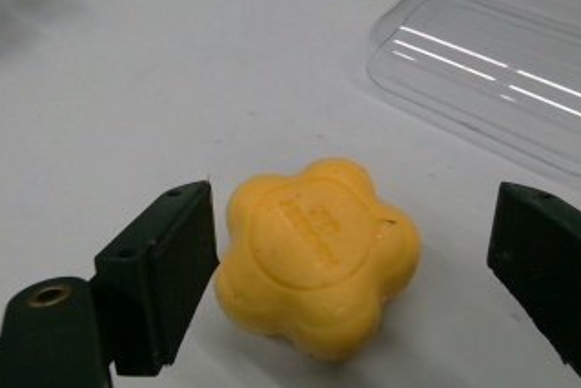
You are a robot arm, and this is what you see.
Judging by the image, how wide do you think the yellow flower-shaped soap bar at x=319, y=259 is?
Options: 2 inches | 11 inches | 5 inches
2 inches
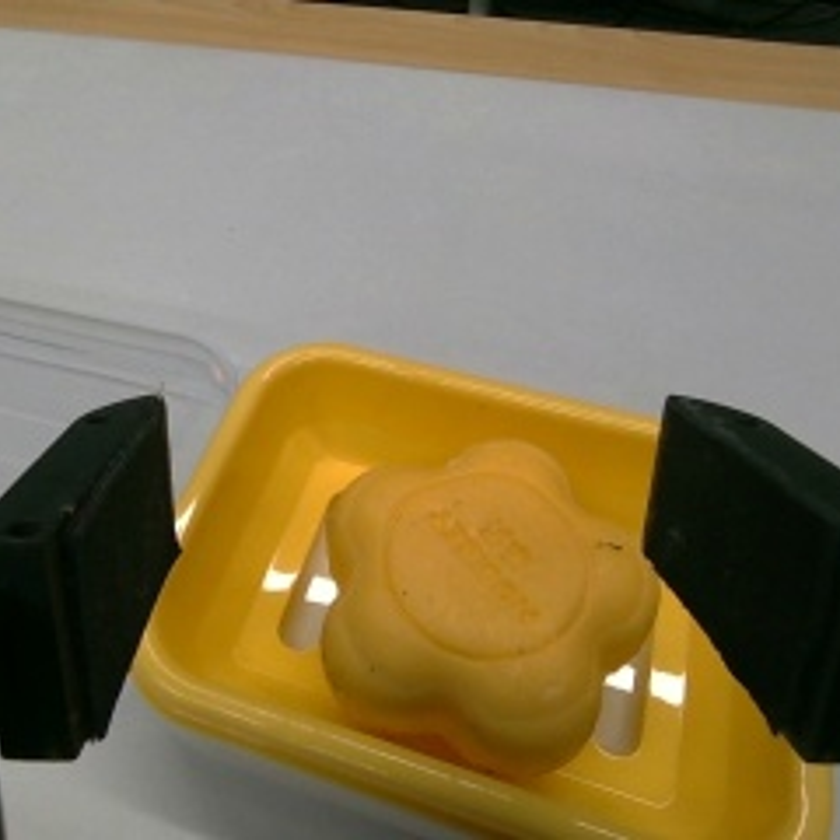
Judging by the image, how wide do you think the flower-shaped soap at x=491, y=607 is?
Options: 1 inch | 2 inches
2 inches
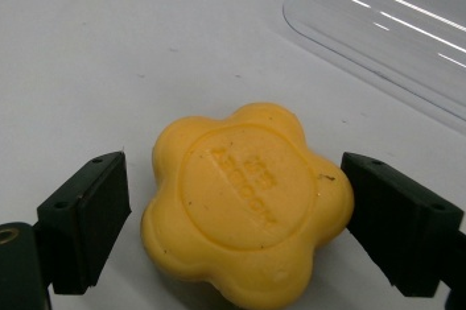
Judging by the image, how wide do you think the soap bar at x=251, y=203 is?
Options: 2 inches | 3 inches
2 inches
